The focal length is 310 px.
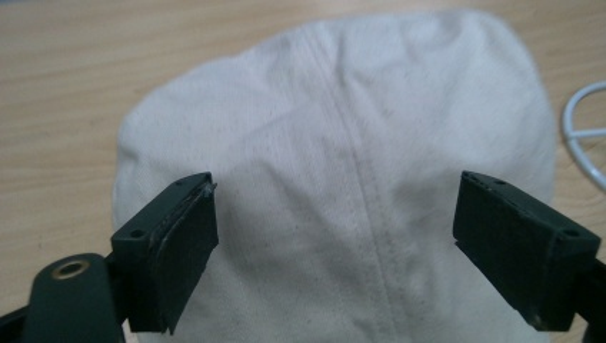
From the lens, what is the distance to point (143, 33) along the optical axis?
0.998ft

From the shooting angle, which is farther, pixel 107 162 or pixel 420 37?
pixel 107 162

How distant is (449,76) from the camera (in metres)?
0.12

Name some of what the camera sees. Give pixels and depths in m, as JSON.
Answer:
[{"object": "cream flat cap", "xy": [343, 186], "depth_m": 0.102}]

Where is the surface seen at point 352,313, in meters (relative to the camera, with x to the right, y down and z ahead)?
(0.017, 0.048, 0.106)

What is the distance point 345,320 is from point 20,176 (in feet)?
0.80

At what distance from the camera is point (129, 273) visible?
0.201ft

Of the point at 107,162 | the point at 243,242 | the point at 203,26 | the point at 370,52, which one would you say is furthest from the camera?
the point at 203,26

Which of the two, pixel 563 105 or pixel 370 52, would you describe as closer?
pixel 370 52

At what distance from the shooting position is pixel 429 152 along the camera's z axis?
0.11 metres

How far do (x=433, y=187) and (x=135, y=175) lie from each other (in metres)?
0.10

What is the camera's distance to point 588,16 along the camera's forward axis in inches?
12.17

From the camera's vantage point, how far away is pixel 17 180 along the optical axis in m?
0.21

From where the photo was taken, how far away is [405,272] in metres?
0.10

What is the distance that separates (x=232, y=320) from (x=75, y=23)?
1.179 ft

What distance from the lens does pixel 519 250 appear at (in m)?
0.07

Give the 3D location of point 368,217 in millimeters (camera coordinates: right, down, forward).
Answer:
(21, 15, 102)

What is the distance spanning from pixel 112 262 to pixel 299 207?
0.182 feet
